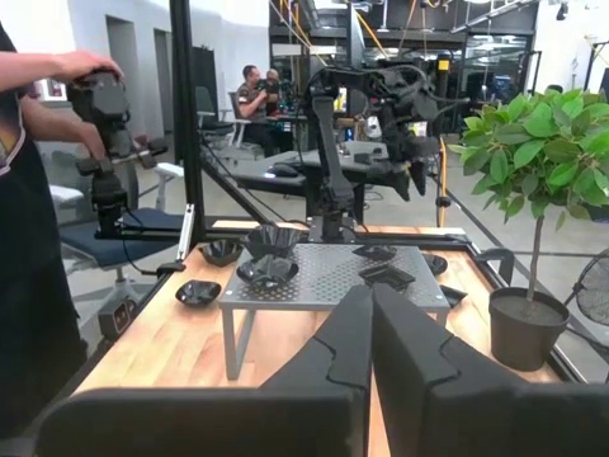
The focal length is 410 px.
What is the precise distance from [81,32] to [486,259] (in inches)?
242.27

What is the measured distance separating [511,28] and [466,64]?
2.055ft

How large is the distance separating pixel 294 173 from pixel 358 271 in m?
0.96

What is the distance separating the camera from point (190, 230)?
1.07 meters

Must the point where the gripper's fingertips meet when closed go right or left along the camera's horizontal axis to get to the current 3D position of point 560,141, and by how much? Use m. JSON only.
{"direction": "right", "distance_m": 0.278}

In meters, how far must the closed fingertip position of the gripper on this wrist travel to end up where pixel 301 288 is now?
0.49

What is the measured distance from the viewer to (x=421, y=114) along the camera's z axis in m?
0.80

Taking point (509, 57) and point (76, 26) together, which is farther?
point (76, 26)

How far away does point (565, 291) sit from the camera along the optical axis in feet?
8.28

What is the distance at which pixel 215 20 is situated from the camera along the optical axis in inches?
213.03

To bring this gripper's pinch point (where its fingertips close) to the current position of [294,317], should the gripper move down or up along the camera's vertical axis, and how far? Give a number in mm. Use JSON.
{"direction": "down", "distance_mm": 149}

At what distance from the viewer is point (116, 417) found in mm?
36

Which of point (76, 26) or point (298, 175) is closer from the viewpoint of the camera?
point (298, 175)

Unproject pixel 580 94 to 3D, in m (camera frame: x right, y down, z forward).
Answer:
(0.348, -0.169, 0.494)

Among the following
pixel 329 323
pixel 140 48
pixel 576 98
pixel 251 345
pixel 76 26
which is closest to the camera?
pixel 329 323

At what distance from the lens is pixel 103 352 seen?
0.68 m

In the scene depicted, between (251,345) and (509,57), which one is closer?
(251,345)

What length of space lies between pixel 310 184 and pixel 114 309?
88.4 cm

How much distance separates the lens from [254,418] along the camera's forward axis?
3.5 centimetres

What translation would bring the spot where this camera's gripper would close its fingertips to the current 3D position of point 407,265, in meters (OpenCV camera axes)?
(0.151, 0.042, 0.553)

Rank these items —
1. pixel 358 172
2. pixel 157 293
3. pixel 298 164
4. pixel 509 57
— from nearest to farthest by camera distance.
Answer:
pixel 157 293, pixel 358 172, pixel 298 164, pixel 509 57

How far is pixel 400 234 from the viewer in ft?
3.86

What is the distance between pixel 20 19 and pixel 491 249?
573.6 cm

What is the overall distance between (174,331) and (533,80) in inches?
211.28

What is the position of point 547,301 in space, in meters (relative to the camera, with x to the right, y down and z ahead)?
(0.396, 0.119, 0.641)

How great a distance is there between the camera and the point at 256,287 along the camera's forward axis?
0.59m

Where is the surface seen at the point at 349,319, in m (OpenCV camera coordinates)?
(0.009, 0.018, 0.081)
